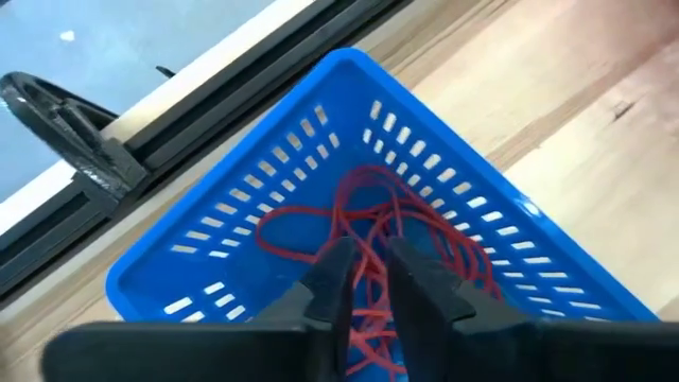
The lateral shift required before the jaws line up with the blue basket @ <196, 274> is 70 millimeters left.
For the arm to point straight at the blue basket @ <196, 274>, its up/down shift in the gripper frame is 23 millimeters down.
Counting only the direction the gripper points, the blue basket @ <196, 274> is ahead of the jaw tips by 24 millimeters.
